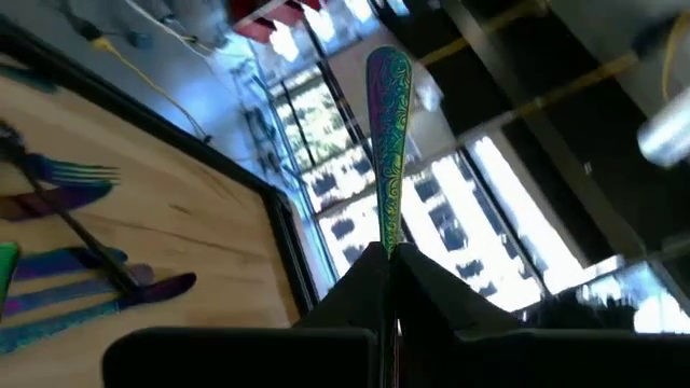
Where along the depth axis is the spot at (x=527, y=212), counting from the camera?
About 115.2 in
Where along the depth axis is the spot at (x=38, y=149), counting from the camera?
About 11.4 in
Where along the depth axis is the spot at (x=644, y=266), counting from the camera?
About 98.0 in
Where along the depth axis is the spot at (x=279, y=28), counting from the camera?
About 133.9 in
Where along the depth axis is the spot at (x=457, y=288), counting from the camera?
About 2.8 in
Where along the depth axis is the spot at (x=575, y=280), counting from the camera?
About 107.4 in
